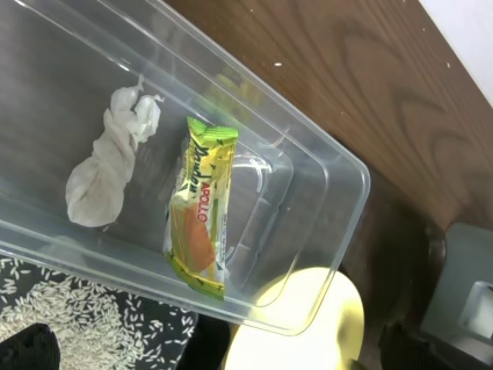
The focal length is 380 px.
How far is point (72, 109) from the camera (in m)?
0.257
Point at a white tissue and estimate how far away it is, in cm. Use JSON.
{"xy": [101, 175], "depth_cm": 24.7}
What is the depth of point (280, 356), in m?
0.378
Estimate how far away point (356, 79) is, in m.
0.389
